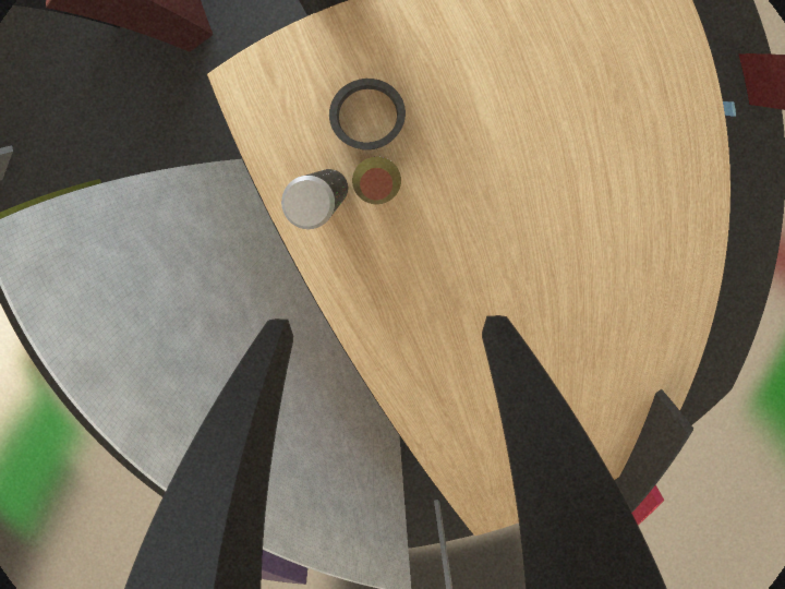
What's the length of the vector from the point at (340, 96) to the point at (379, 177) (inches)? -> 6.1
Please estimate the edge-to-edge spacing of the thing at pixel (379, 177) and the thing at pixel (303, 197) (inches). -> 0.6
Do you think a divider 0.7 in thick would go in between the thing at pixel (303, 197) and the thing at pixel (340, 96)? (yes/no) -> Yes
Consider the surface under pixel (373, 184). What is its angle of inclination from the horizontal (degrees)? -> 0
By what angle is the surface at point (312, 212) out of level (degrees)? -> 0
